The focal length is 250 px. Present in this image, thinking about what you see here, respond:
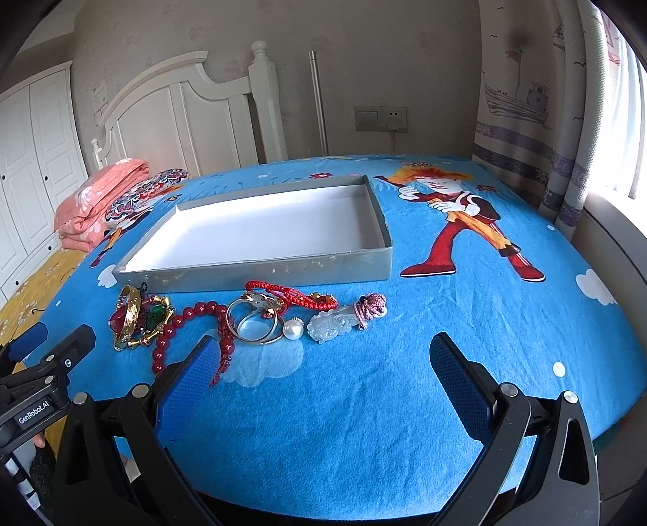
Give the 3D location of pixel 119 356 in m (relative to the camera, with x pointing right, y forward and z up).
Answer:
(-0.185, 0.159, -0.083)

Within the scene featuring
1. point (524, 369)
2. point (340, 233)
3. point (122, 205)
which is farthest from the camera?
point (122, 205)

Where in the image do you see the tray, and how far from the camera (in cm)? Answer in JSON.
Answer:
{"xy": [259, 272], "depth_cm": 19.7}

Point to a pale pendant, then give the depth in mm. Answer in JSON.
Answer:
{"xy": [337, 322], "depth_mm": 162}

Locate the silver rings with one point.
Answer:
(253, 322)

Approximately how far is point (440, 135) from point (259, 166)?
59.4 cm

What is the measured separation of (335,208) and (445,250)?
0.14 m

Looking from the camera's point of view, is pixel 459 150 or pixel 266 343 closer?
pixel 266 343

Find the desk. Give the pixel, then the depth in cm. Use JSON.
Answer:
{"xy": [467, 324], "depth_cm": 15.5}

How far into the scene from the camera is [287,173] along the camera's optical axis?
0.48 m

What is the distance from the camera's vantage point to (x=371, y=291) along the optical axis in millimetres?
196

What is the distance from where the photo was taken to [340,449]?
0.340 ft

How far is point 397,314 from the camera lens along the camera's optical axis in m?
0.17

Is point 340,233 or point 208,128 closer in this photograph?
point 340,233

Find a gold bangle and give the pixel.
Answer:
(130, 320)

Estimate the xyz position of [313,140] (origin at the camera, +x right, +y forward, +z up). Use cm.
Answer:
(-3.7, 84.2, 44.6)

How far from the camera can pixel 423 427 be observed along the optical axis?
106 mm

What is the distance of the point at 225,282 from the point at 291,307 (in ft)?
0.22

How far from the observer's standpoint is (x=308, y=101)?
75.5cm

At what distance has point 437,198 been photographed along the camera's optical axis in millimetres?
318

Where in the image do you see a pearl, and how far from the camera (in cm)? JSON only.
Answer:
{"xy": [293, 329], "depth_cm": 16.3}

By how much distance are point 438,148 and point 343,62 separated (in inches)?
17.16

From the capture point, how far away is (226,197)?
0.34 metres
